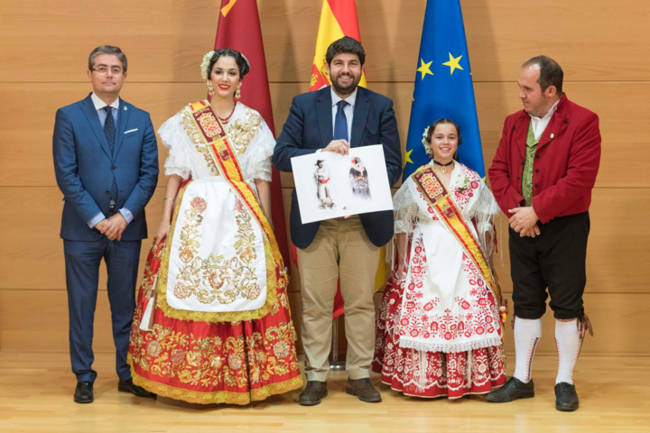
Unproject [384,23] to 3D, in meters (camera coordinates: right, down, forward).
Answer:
(0.33, -1.07, 3.84)

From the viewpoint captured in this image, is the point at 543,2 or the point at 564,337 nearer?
the point at 564,337

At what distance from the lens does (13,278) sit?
3963 mm

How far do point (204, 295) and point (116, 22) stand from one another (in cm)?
181

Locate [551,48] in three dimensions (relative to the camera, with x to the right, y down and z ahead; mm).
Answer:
(1238, -922, 3820)

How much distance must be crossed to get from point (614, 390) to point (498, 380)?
0.60 meters

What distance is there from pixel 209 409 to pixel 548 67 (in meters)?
2.04

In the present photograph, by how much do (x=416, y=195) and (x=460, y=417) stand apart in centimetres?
100

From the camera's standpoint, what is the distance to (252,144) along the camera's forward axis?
310 cm

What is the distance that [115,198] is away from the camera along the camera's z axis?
10.2 ft

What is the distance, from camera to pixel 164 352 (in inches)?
116

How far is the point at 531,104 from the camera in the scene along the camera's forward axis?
9.70 ft

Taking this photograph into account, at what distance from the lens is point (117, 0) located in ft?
12.6

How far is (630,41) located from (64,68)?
3120 millimetres

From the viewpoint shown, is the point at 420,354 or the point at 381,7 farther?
the point at 381,7

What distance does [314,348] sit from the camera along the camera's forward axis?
3.12 meters

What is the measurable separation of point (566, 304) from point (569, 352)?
0.75 feet

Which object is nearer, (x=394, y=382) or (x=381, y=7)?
(x=394, y=382)

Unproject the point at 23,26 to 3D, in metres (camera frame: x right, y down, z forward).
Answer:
(-1.67, -1.05, 3.86)

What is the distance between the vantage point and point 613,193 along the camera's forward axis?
387 centimetres

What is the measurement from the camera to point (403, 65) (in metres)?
3.86
